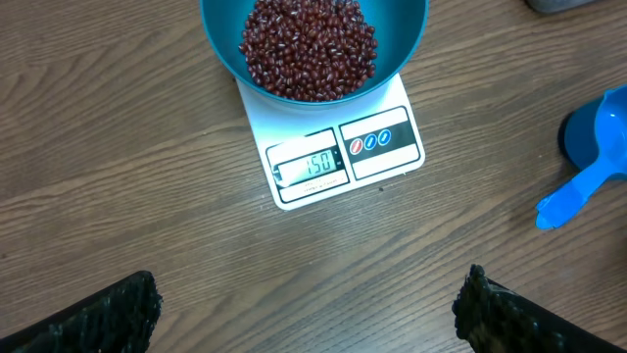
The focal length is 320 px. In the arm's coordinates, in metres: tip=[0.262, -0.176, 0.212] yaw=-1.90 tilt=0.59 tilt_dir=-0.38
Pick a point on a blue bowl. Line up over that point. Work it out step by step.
Blue bowl: at (397, 16)
Spot straight below the gripper: (306, 241)
Error right in the image ≈ 0.076 m
Error up in the image ≈ 0.195 m
Image right, in the arm's axes = (cos(yaw), sin(yaw)) = (cos(-1.90), sin(-1.90)) = (-0.323, -0.946)
Image up, in the arm's axes = (-sin(yaw), cos(yaw)) = (0.946, -0.323)
Move = error right × image right + error up × image up = 0.076 × (-0.323, -0.946) + 0.195 × (0.946, -0.323) = (0.160, -0.135) m
Target = tip + move = (0.262, -0.176) + (0.160, -0.135) = (0.422, -0.311) m
Length of the move = √(0.160² + (-0.135)²) = 0.209 m
Lined up already (within 0.02 m)? 0.209 ≥ 0.02, so no
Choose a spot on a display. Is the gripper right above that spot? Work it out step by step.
Display: at (312, 166)
Spot straight below the gripper: (306, 241)
Error right in the image ≈ 0.005 m
Error up in the image ≈ 0.072 m
Image right, in the arm's axes = (cos(yaw), sin(yaw)) = (cos(-1.90), sin(-1.90)) = (-0.323, -0.946)
Image up, in the arm's axes = (-sin(yaw), cos(yaw)) = (0.946, -0.323)
Move = error right × image right + error up × image up = 0.005 × (-0.323, -0.946) + 0.072 × (0.946, -0.323) = (0.066, -0.028) m
Target = tip + move = (0.262, -0.176) + (0.066, -0.028) = (0.328, -0.204) m
Length of the move = √(0.066² + (-0.028)²) = 0.072 m
Lined up (within 0.02 m)? 0.072 ≥ 0.02, so no
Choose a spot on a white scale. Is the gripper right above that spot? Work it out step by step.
White scale: at (340, 146)
Spot straight below the gripper: (306, 241)
Error right in the image ≈ 0.032 m
Error up in the image ≈ 0.091 m
Image right, in the arm's axes = (cos(yaw), sin(yaw)) = (cos(-1.90), sin(-1.90)) = (-0.323, -0.946)
Image up, in the arm's axes = (-sin(yaw), cos(yaw)) = (0.946, -0.323)
Move = error right × image right + error up × image up = 0.032 × (-0.323, -0.946) + 0.091 × (0.946, -0.323) = (0.076, -0.060) m
Target = tip + move = (0.262, -0.176) + (0.076, -0.060) = (0.338, -0.236) m
Length of the move = √(0.076² + (-0.060)²) = 0.097 m
Lined up (within 0.02 m)? 0.097 ≥ 0.02, so no
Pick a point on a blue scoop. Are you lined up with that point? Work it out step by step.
Blue scoop: at (560, 206)
Spot straight below the gripper: (306, 241)
Error right in the image ≈ 0.221 m
Error up in the image ≈ 0.034 m
Image right, in the arm's axes = (cos(yaw), sin(yaw)) = (cos(-1.90), sin(-1.90)) = (-0.323, -0.946)
Image up, in the arm's axes = (-sin(yaw), cos(yaw)) = (0.946, -0.323)
Move = error right × image right + error up × image up = 0.221 × (-0.323, -0.946) + 0.034 × (0.946, -0.323) = (-0.039, -0.220) m
Target = tip + move = (0.262, -0.176) + (-0.039, -0.220) = (0.223, -0.396) m
Length of the move = √((-0.039)² + (-0.220)²) = 0.223 m
Lined up (within 0.02 m)? 0.223 ≥ 0.02, so no
